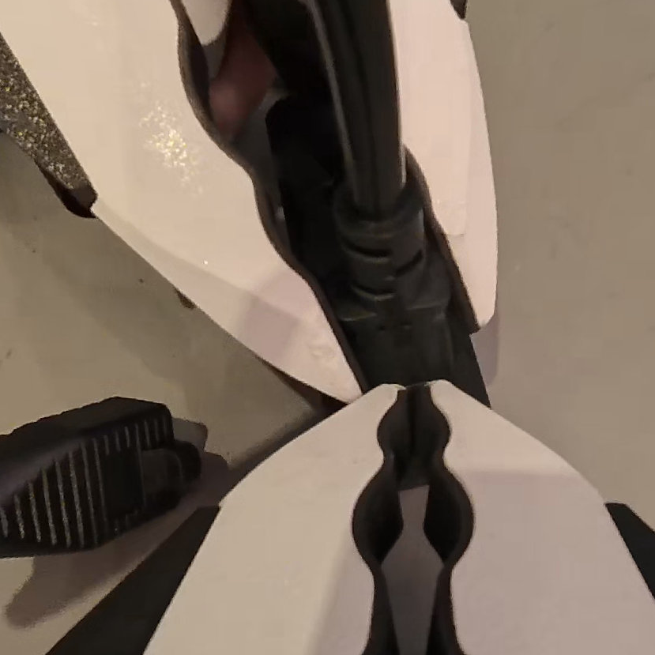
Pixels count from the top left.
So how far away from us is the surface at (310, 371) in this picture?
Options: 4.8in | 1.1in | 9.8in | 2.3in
4.8in
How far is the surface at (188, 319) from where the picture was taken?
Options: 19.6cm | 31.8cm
19.6cm
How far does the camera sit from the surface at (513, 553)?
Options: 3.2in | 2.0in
3.2in
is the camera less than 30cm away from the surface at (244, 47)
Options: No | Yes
Yes
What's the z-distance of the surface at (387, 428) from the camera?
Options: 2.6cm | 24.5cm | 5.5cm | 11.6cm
11.6cm
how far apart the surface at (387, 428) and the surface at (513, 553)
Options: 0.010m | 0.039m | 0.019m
0.039m
